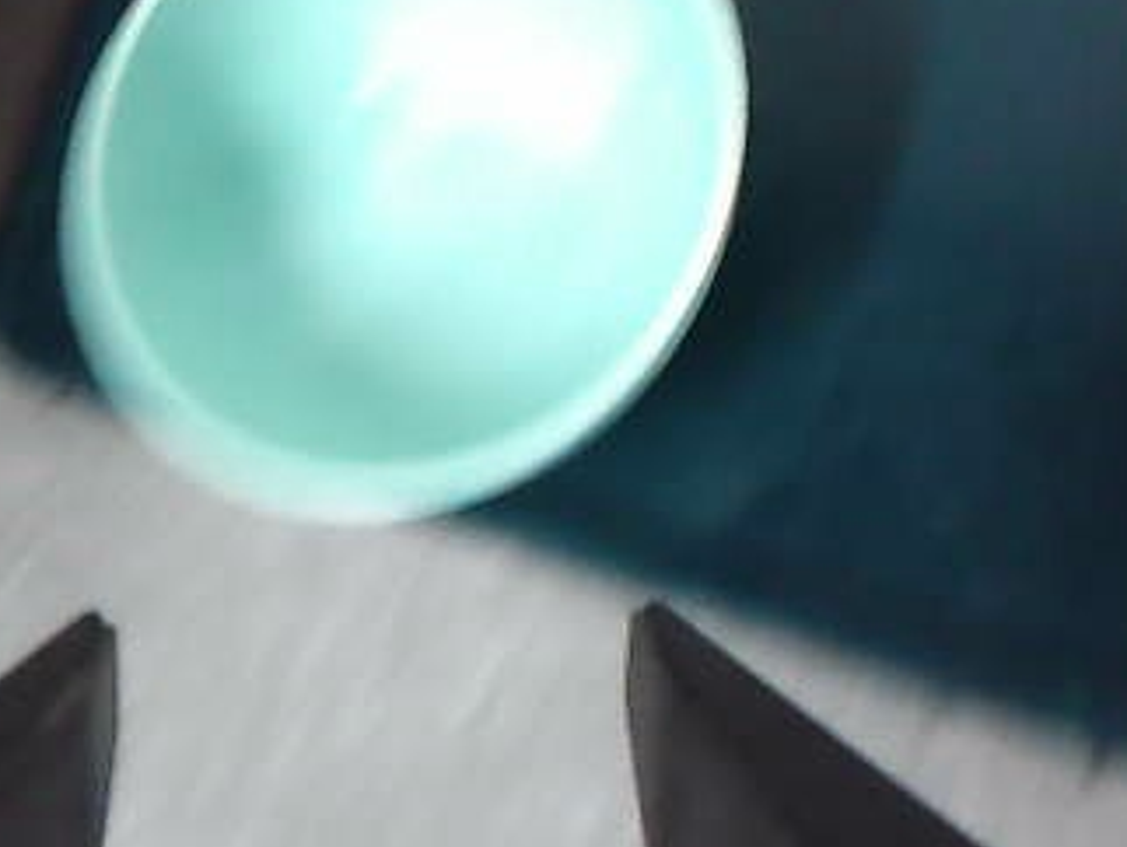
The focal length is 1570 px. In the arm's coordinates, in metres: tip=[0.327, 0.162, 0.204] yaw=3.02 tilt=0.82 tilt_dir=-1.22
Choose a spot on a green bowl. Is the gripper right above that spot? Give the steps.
Green bowl: at (400, 173)
Where the gripper would land: (804, 766)
Gap right in the image ≈ -0.070 m
Gap up in the image ≈ 0.116 m
Image right, in the arm's axes = (cos(yaw), sin(yaw)) = (cos(3.02), sin(3.02)) = (-0.993, 0.121)
Image up, in the arm's axes = (-sin(yaw), cos(yaw)) = (-0.121, -0.993)
Move = gap right · image right + gap up · image up = -0.070 · (-0.993, 0.121) + 0.116 · (-0.121, -0.993) = (0.055, -0.124) m
New position = tip + move = (0.327, 0.162) + (0.055, -0.124) = (0.382, 0.038) m
Length of the move = √(0.055² + (-0.124)²) = 0.136 m
Lined up (within 0.02 m)? 0.136 ≥ 0.02, so no
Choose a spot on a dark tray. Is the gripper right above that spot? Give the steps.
Dark tray: at (1009, 418)
Where the gripper would land: (804, 766)
Gap right in the image ≈ 0.039 m
Gap up in the image ≈ 0.056 m
Image right, in the arm's axes = (cos(yaw), sin(yaw)) = (cos(3.02), sin(3.02)) = (-0.993, 0.121)
Image up, in the arm's axes = (-sin(yaw), cos(yaw)) = (-0.121, -0.993)
Move = gap right · image right + gap up · image up = 0.039 · (-0.993, 0.121) + 0.056 · (-0.121, -0.993) = (-0.046, -0.051) m
New position = tip + move = (0.327, 0.162) + (-0.046, -0.051) = (0.281, 0.111) m
Length of the move = √((-0.046)² + (-0.051)²) = 0.069 m
Lined up (within 0.02 m)? 0.069 ≥ 0.02, so no
